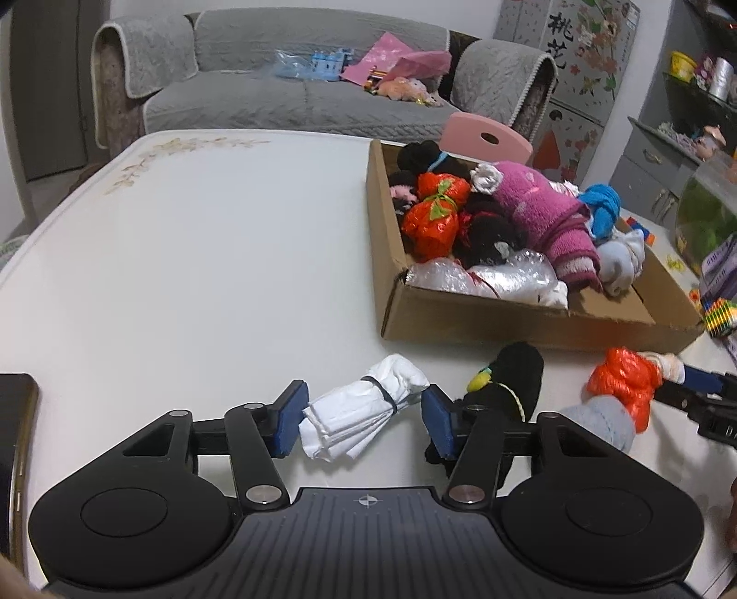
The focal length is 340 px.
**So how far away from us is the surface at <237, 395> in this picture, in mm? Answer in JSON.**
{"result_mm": 160}

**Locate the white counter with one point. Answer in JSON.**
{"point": [207, 277]}

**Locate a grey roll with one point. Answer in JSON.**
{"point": [599, 422]}

